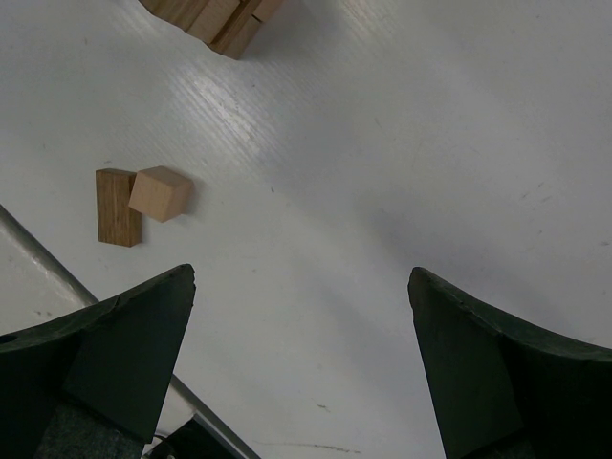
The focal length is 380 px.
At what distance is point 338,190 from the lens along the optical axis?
274 millimetres

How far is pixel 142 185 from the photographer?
26.8cm

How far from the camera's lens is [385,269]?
0.934 feet

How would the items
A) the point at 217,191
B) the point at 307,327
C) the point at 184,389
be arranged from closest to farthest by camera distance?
1. the point at 217,191
2. the point at 307,327
3. the point at 184,389

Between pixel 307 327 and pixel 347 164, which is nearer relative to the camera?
pixel 347 164

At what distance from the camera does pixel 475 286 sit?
27.7 cm

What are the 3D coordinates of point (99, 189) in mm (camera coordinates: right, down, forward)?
(-167, -30, 292)

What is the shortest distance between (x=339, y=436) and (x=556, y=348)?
1.034ft

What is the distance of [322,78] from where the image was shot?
25.4 centimetres

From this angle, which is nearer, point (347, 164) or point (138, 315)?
point (138, 315)

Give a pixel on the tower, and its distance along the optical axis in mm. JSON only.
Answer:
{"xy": [215, 17], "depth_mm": 199}

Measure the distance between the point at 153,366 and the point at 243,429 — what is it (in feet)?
0.93

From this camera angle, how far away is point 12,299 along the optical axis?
0.35m

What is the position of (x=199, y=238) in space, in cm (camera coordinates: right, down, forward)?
(-9.3, 0.9, 30.4)

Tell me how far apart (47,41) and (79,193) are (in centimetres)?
11.6

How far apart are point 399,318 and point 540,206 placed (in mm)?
129

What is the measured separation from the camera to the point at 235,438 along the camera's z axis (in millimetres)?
358

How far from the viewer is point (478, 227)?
0.867 feet
